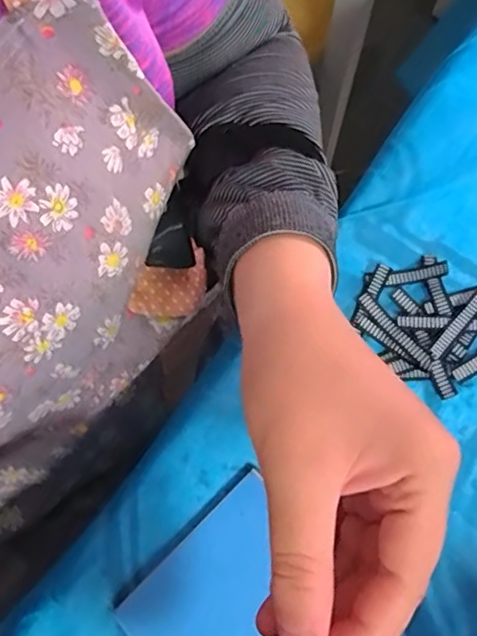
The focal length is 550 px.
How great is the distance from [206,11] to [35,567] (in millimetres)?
459

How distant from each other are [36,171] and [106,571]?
0.216 metres

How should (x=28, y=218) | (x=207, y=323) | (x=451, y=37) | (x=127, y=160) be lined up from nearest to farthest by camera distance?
(x=28, y=218), (x=127, y=160), (x=207, y=323), (x=451, y=37)

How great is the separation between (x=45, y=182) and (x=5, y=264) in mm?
38

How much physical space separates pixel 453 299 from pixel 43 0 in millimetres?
274

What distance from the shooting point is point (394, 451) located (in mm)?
196

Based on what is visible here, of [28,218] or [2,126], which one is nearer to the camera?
[2,126]

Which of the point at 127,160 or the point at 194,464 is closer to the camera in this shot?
the point at 127,160

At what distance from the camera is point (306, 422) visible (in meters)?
0.200

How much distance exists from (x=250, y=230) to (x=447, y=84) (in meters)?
0.229

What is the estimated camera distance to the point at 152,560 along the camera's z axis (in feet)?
1.037

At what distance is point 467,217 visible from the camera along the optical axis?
35.4 centimetres

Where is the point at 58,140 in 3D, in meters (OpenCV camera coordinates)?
(-0.074, -0.073, 0.219)

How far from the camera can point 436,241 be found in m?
0.351

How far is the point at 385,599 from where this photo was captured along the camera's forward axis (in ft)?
0.621

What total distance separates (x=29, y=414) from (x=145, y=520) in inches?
3.44

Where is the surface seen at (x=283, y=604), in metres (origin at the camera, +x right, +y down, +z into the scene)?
(0.014, 0.090, 0.191)

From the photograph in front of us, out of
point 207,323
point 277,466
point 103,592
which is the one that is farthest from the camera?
point 207,323

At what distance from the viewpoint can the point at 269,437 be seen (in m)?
0.203

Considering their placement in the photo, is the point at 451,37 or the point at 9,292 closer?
the point at 9,292

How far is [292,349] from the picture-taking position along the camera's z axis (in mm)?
213

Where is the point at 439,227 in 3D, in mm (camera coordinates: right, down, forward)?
(129, -59, 353)

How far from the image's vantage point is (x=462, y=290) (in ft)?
1.131
